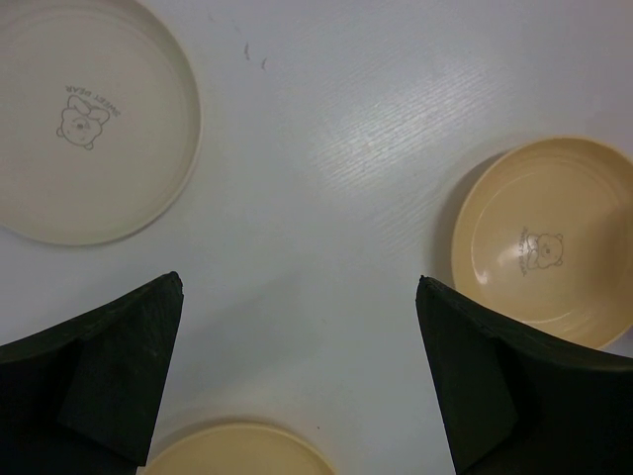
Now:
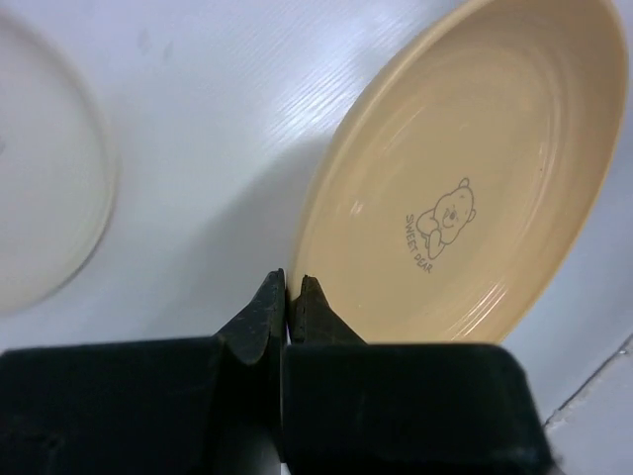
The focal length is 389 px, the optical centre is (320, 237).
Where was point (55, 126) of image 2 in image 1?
[160, 104]
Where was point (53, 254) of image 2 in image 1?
[130, 208]
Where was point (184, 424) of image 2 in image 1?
on the gripper
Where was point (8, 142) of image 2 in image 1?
[121, 110]
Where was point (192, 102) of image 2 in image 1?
[272, 107]
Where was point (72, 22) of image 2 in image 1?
[194, 27]
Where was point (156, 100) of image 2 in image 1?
[244, 100]
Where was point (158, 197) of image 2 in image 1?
[225, 180]
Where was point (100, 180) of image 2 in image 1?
[183, 155]
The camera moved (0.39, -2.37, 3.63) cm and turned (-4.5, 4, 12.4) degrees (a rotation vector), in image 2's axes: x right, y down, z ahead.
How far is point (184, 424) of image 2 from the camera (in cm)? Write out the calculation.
Match in image 1: it moves with the camera, so can't triangulate
Depth ≈ 3.1 cm
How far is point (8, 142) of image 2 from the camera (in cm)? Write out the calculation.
Match in image 1: (121, 110)
Lens distortion: small
Without the rotation = (121, 110) rotated by (4.5, -4, -12.4) degrees = (52, 122)
Shift in x = 52 − 8 = 44 px
Pixels from centre = 52 − 320 = -268 px
Depth = (focal length × move right − pixels from centre × move ahead) / shift = (389 × 0.39 − (-268) × 3.63) / 44 = (151.71 − (-972.84)) / 44 = 1124.55 / 44 = 25.6 cm
